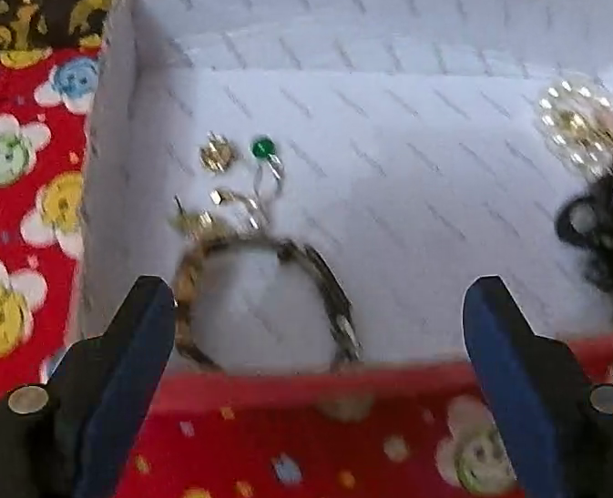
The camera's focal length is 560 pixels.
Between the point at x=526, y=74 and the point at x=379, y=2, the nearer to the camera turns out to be the point at x=379, y=2.
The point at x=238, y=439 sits 18 cm from the camera.
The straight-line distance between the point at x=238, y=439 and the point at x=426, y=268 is 10 cm.
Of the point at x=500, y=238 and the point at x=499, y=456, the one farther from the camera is the point at x=500, y=238.
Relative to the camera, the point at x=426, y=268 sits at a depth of 22 cm.
